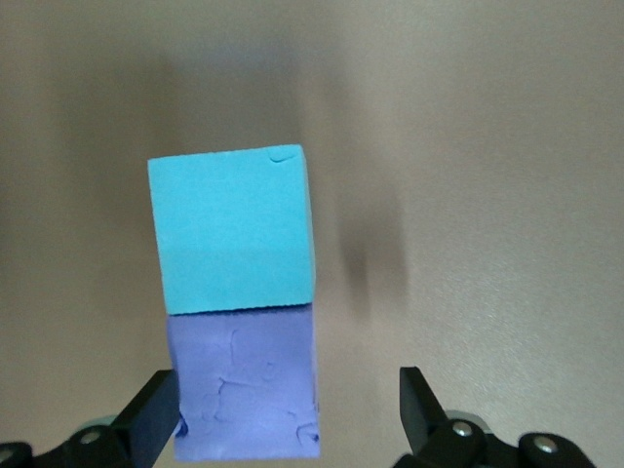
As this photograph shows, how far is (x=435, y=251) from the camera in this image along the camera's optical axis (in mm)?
194

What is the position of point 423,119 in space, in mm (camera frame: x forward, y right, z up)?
(188, 55, 58)

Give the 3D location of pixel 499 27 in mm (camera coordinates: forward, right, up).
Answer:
(179, 89, 100)

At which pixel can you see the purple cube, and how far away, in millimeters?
[247, 385], 149 millimeters

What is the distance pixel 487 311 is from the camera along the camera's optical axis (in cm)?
19.4

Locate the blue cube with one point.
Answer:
[234,233]

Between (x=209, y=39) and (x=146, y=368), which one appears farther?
(x=146, y=368)

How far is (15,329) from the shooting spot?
0.234 m

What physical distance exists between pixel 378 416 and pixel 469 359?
5.9cm

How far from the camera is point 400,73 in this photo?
188 mm

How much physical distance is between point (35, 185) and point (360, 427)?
23.5cm

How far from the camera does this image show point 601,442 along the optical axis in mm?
194

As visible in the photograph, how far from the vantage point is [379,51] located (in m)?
0.188

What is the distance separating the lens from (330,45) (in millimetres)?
191

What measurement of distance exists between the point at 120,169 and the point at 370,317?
0.162m

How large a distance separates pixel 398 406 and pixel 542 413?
0.244 feet

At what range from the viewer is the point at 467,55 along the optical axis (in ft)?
0.599

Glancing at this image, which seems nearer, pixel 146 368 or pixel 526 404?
pixel 526 404

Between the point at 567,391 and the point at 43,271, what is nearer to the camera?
the point at 567,391
